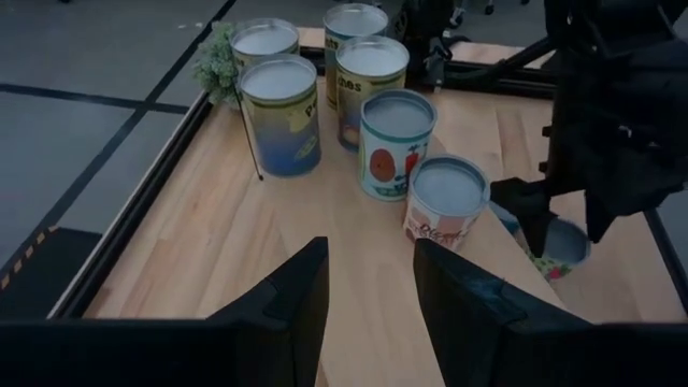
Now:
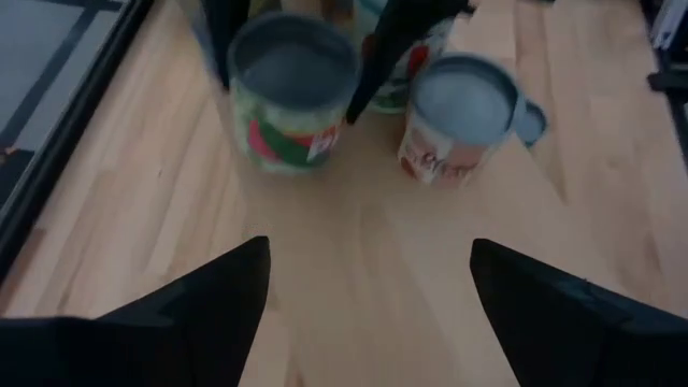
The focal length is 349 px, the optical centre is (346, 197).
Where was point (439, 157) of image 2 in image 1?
[431, 227]
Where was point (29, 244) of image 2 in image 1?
[96, 303]
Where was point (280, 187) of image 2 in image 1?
hidden
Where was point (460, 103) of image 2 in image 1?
[445, 189]
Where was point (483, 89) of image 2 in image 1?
[460, 179]
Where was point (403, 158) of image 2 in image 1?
[407, 229]
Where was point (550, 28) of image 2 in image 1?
[528, 129]
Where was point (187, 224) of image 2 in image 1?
[227, 288]
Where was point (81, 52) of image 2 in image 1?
[126, 145]
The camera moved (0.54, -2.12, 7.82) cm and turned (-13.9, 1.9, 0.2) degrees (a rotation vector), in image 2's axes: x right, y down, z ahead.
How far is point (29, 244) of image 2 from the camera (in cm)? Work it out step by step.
In image 1: (96, 303)
Lens distortion: small
With the camera's turn undone = (96, 303) rotated by (13.9, -1.9, -0.2) degrees = (90, 218)
Disparity in x = 90 - 29 = 61 px
Pixels from centre = 90 - 346 = -256 px
Depth = (focal length · move right - pixels from centre · move ahead) / disparity = (349 · 0.54 - (-256) · 7.82) / 61 = (188.46 - (-2001.92)) / 61 = 2190.38 / 61 = 35.9 cm
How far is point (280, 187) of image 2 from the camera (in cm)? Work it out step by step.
In image 1: hidden, so can't triangulate
Depth by eye ≈ 23.1 cm
